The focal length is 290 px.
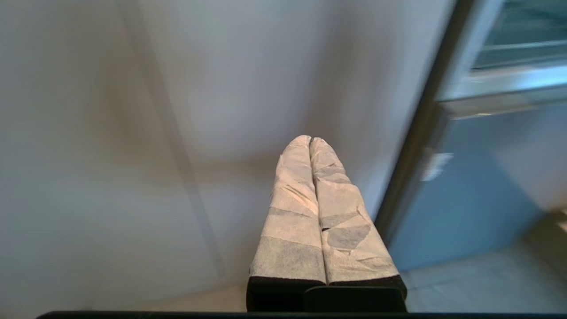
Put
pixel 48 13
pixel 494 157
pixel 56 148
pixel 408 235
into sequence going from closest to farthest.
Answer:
pixel 48 13, pixel 56 148, pixel 494 157, pixel 408 235

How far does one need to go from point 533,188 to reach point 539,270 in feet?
1.632

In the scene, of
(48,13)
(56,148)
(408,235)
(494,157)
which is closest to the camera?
(48,13)

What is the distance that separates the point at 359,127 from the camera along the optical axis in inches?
26.09

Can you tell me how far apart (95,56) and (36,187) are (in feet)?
1.115

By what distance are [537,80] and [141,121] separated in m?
0.856

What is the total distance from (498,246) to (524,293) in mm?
186

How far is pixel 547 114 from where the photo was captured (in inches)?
25.03

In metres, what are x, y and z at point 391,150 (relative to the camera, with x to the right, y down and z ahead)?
(0.282, -0.031, 0.746)

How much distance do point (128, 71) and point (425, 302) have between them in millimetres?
1211

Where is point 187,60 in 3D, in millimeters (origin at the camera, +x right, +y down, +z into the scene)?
(-156, -166, 466)

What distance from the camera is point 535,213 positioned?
1.023 m

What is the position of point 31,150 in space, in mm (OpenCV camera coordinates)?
(-460, -21, 521)

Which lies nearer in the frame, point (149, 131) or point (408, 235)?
point (149, 131)

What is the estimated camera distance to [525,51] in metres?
0.618

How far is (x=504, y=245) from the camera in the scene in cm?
120.4

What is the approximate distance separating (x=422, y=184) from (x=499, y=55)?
325 millimetres

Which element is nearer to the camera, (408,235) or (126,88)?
(126,88)

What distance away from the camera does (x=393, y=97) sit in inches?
24.47

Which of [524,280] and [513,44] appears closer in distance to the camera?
[513,44]

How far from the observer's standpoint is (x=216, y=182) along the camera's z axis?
0.683 meters

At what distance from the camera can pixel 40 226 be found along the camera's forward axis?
66.3 centimetres

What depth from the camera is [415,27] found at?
1.700 feet
